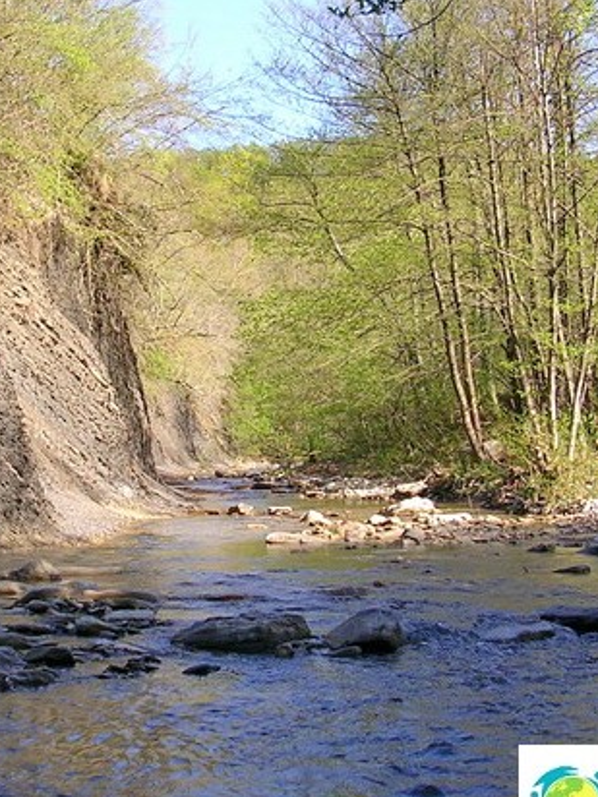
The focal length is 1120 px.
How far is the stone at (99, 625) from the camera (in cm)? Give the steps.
Edges: (72, 628), (120, 631)
Real size: about 32.1 cm
Size in the image = sqrt((120 - 72)^2 + (631 - 628)^2) = 48 px
Depth = focal length * real size / size in the image = 1120 * 32.1 / 48 = 749.0 cm
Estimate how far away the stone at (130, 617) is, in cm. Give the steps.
Edges: (105, 619), (156, 618)
Real size: about 37.3 cm
Size in the image = sqrt((156 - 105)^2 + (619 - 618)^2) = 51 px
Depth = focal length * real size / size in the image = 1120 * 37.3 / 51 = 819.1 cm
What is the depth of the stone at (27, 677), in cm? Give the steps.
Edges: (3, 679), (58, 677)
Real size: about 29.5 cm
Size in the image = sqrt((58 - 3)^2 + (679 - 677)^2) = 55 px
Depth = focal length * real size / size in the image = 1120 * 29.5 / 55 = 600.7 cm
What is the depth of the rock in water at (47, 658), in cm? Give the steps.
Edges: (23, 657), (75, 657)
Real size: about 30.2 cm
Size in the image = 75 - 23 = 52 px
Depth = focal length * real size / size in the image = 1120 * 30.2 / 52 = 650.5 cm
